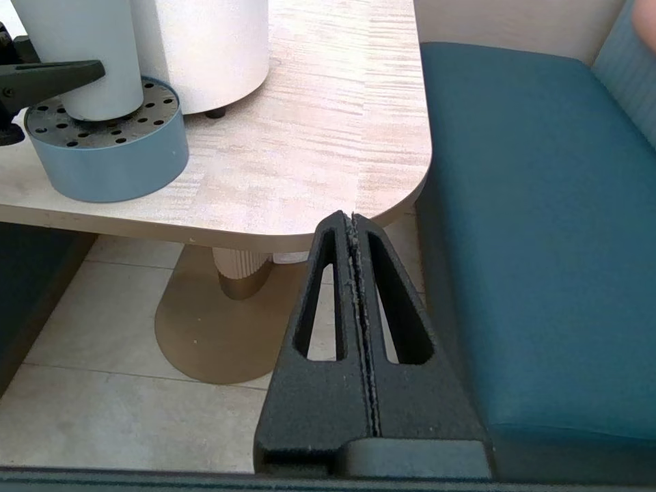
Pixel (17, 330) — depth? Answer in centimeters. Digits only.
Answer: 94.2
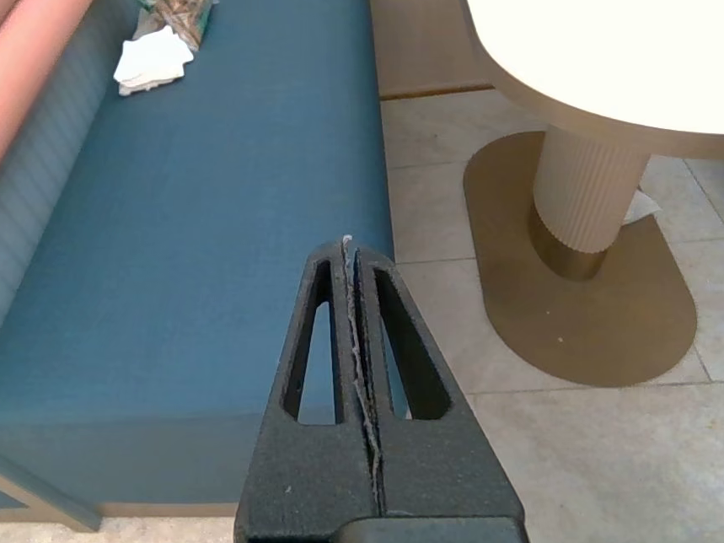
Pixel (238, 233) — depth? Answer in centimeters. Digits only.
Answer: 76.3
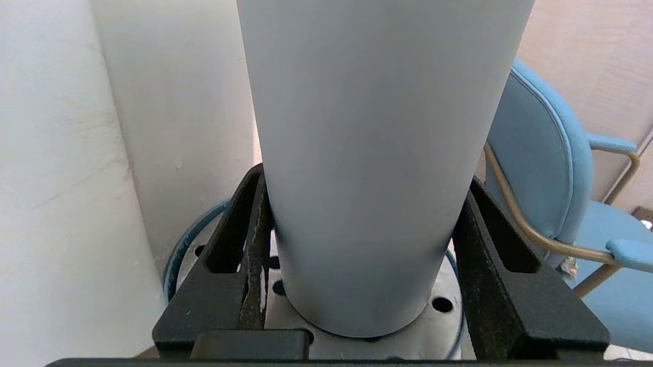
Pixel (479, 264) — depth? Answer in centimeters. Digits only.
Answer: 8.9
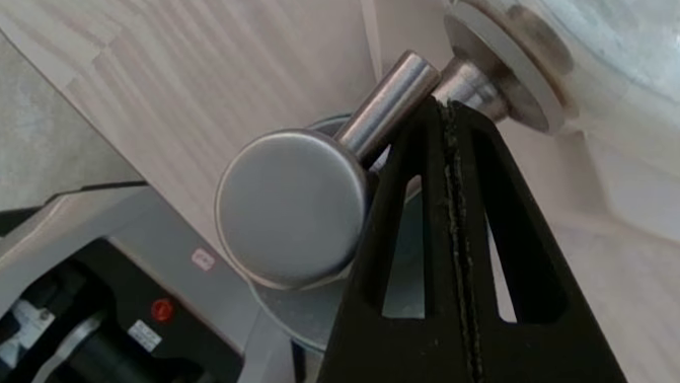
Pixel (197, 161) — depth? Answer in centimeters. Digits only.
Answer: 39.8
